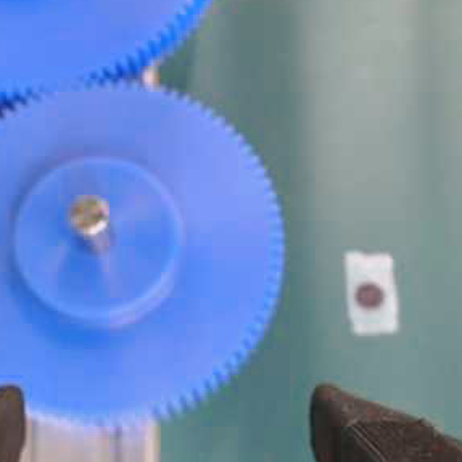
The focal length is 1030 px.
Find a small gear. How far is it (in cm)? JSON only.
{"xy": [103, 239], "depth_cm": 31.9}
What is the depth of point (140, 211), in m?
0.33
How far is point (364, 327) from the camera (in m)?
0.38
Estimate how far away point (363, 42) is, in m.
0.41
